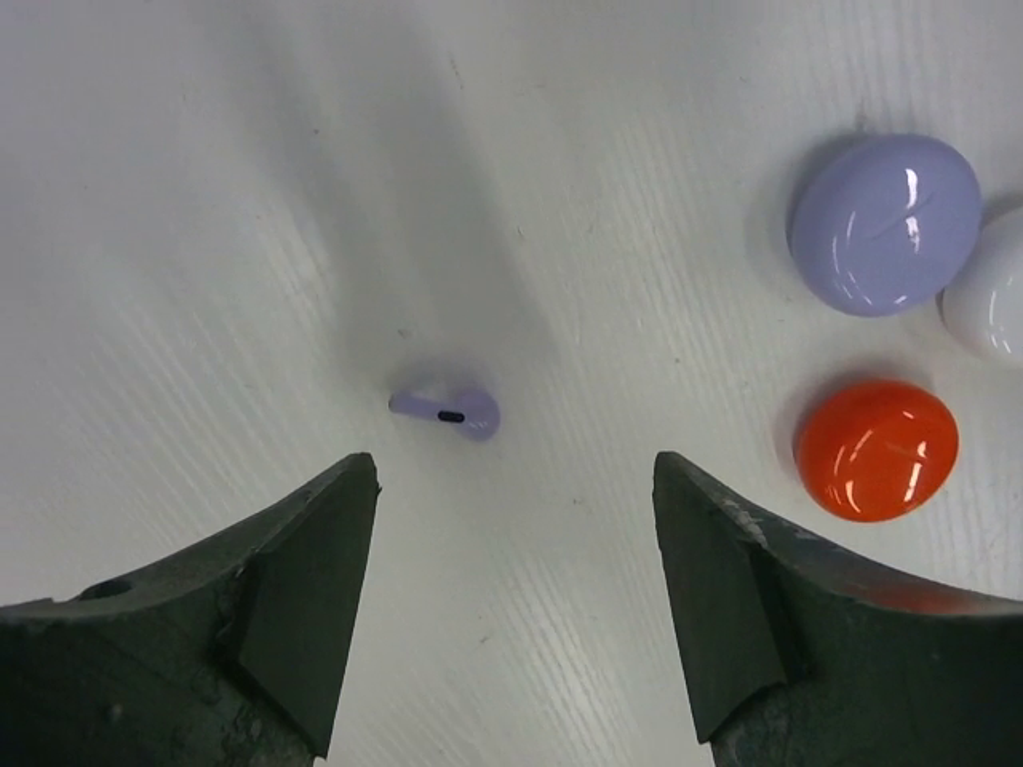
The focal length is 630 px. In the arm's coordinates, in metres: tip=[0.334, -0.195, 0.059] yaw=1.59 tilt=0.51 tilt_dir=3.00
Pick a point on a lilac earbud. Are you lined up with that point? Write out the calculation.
Lilac earbud: pixel (473, 414)
Where the gripper would land: (499, 392)
Error right in the picture ≈ -0.008 m
Error up in the picture ≈ -0.006 m
Picture right, in the arm's axes = (cos(yaw), sin(yaw)) = (cos(1.59), sin(1.59)) = (-0.019, 1.000)
Picture up, in the arm's axes = (-sin(yaw), cos(yaw)) = (-1.000, -0.019)
Move = error right · picture right + error up · picture up = -0.008 · (-0.019, 1.000) + (-0.006) · (-1.000, -0.019) = (0.006, -0.008) m
Goal = tip + move = (0.334, -0.195) + (0.006, -0.008) = (0.340, -0.203) m
Distance to move = √(0.006² + (-0.008)²) = 0.010 m
Lined up (within 0.02 m)? 0.010 < 0.02, so yes
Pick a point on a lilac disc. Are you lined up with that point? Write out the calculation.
Lilac disc: pixel (886, 224)
Where the gripper would land: (499, 392)
Error right in the picture ≈ 0.101 m
Error up in the picture ≈ 0.051 m
Picture right, in the arm's axes = (cos(yaw), sin(yaw)) = (cos(1.59), sin(1.59)) = (-0.019, 1.000)
Picture up, in the arm's axes = (-sin(yaw), cos(yaw)) = (-1.000, -0.019)
Move = error right · picture right + error up · picture up = 0.101 · (-0.019, 1.000) + 0.051 · (-1.000, -0.019) = (-0.053, 0.100) m
Goal = tip + move = (0.334, -0.195) + (-0.053, 0.100) = (0.281, -0.095) m
Distance to move = √((-0.053)² + 0.100²) = 0.113 m
Lined up (within 0.02 m)? 0.113 ≥ 0.02, so no
